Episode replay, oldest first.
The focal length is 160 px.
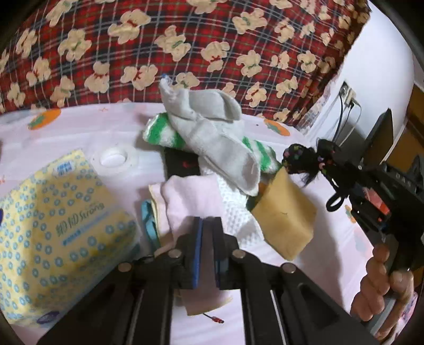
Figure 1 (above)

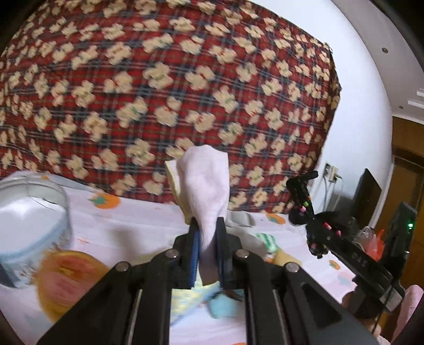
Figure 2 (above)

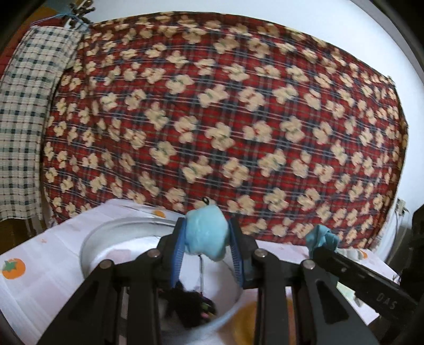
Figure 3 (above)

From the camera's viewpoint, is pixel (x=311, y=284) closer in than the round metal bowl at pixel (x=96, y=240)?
Yes.
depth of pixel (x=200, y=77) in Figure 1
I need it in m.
0.307
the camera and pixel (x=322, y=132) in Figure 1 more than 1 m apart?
No.
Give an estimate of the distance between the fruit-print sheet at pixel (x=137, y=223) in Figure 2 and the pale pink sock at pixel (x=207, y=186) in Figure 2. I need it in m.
0.299
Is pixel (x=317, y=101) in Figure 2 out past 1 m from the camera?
No.
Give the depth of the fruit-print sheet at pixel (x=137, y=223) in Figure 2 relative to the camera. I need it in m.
0.352
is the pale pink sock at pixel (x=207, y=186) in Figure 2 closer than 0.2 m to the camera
Yes.
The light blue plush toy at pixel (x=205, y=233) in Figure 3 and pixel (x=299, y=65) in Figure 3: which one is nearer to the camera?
light blue plush toy at pixel (x=205, y=233) in Figure 3
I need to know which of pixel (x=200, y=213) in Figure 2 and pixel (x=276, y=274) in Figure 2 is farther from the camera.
pixel (x=200, y=213) in Figure 2
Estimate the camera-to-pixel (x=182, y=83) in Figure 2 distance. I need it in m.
0.363
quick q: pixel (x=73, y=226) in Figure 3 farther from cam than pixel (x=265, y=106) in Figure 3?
No.
